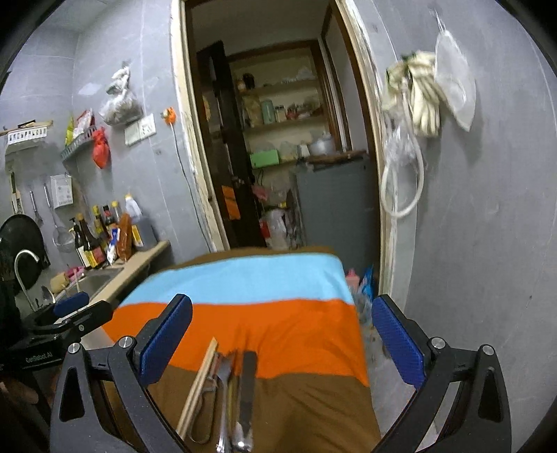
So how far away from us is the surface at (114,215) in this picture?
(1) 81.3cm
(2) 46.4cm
1
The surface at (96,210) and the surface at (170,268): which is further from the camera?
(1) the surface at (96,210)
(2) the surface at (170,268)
1
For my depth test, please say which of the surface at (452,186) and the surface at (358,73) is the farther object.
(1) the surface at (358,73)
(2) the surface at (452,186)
1
